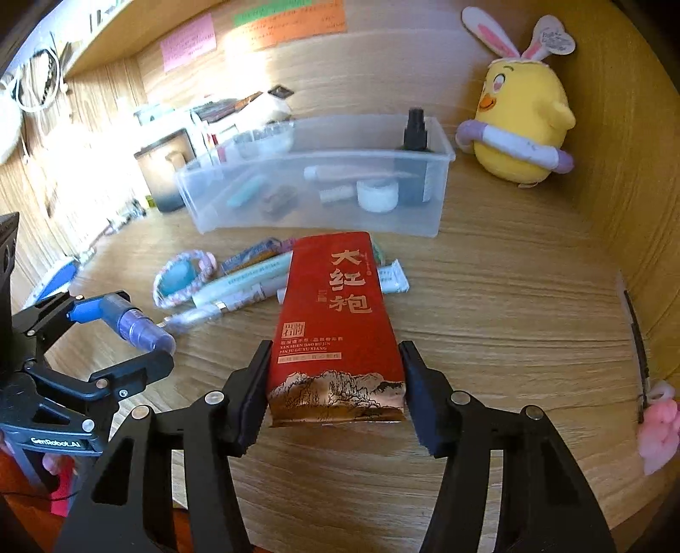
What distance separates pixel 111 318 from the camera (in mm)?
134

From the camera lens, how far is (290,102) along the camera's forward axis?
374 mm

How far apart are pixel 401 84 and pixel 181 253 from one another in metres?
0.394

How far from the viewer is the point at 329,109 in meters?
0.373

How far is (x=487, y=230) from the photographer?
20.9 cm

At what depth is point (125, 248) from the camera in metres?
0.292

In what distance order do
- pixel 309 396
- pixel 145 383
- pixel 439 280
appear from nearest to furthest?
pixel 309 396 < pixel 145 383 < pixel 439 280

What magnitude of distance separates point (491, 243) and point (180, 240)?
0.326 metres

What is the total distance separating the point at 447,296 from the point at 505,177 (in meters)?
0.215

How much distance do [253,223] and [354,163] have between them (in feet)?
0.405

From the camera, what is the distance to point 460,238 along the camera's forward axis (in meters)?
0.205

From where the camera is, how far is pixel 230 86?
0.360 m

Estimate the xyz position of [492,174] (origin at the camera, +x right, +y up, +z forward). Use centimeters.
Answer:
(21.6, 14.9, 29.3)

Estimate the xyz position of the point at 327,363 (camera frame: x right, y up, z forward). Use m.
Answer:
(-0.003, -0.029, 0.093)

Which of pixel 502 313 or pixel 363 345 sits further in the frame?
pixel 502 313

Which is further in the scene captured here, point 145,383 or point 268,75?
point 268,75

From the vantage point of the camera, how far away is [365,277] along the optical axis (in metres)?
0.144

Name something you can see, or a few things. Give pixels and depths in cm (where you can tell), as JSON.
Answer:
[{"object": "plush chick", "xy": [520, 127], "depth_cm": 19.3}, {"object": "clear bin", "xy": [315, 191]}]
